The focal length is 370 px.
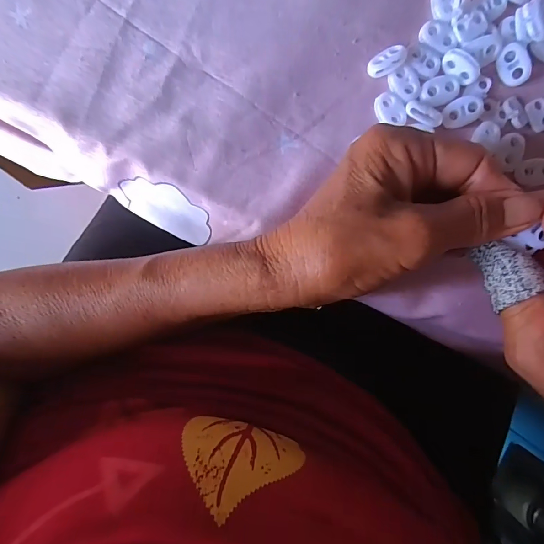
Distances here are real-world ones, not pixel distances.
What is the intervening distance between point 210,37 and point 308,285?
16.7 cm

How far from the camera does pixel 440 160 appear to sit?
17.2 centimetres

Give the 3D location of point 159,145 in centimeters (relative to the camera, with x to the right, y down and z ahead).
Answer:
(-6.8, -7.4, 22.9)

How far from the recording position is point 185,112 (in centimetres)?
23.0

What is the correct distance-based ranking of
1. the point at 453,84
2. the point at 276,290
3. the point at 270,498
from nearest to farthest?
1. the point at 270,498
2. the point at 276,290
3. the point at 453,84

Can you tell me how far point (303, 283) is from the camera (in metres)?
0.162

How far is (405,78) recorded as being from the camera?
0.744 feet

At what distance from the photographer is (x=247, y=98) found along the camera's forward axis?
0.755ft

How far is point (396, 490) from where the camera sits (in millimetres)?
179

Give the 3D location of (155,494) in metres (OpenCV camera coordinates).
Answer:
(-0.037, 0.072, 0.110)

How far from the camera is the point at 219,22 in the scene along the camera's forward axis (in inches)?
9.13

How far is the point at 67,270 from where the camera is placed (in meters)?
0.189

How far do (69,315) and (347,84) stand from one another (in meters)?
0.203

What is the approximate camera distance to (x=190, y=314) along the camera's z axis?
0.181 meters

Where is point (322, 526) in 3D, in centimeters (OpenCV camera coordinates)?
(1.9, 9.3, 12.4)

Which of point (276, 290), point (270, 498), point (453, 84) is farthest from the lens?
point (453, 84)

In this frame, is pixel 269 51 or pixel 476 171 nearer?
pixel 476 171

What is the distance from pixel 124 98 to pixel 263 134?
3.34 inches

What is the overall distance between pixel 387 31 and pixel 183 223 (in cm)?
16.6

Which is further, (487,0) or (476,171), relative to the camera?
(487,0)

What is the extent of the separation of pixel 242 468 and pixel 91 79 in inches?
9.14

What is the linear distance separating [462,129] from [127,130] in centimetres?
20.0
